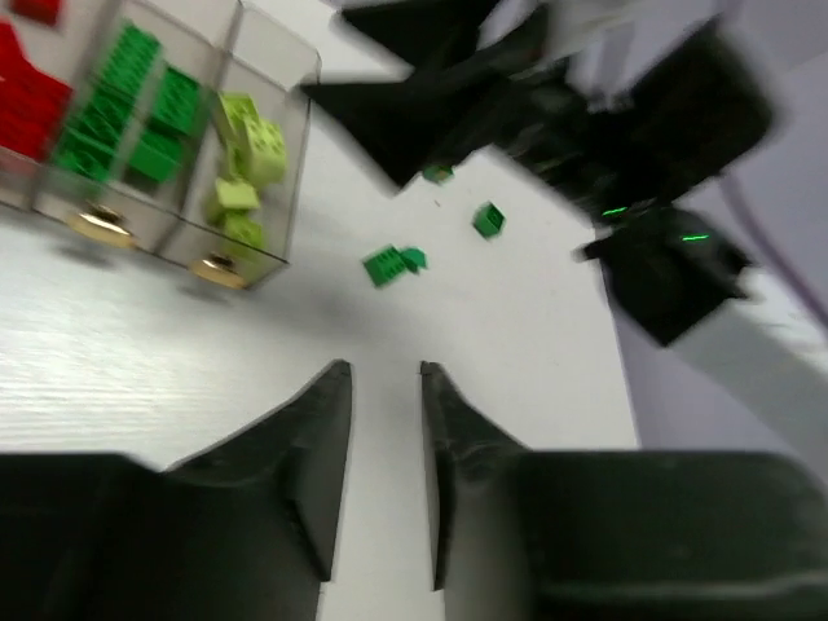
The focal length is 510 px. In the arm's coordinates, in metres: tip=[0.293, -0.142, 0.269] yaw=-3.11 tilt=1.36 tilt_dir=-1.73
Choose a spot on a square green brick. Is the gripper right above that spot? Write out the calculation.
Square green brick: at (386, 264)
Spot straight below the gripper: (129, 456)
Error right in the picture: about 0.191 m
Error up in the picture: about 0.201 m
Picture right, in the arm's axes = (cos(yaw), sin(yaw)) = (cos(-3.11), sin(-3.11)) = (-1.000, -0.032)
Picture up, in the arm's axes = (-sin(yaw), cos(yaw)) = (0.032, -1.000)
Move = error right * picture right + error up * picture up = 0.191 * (-1.000, -0.032) + 0.201 * (0.032, -1.000) = (-0.185, -0.207) m
Target = tip + move = (0.293, -0.142) + (-0.185, -0.207) = (0.108, -0.349) m
Distance to move = sqrt((-0.185)^2 + (-0.207)^2) = 0.278 m
Lined up (within 0.02 m)? 0.278 >= 0.02, so no
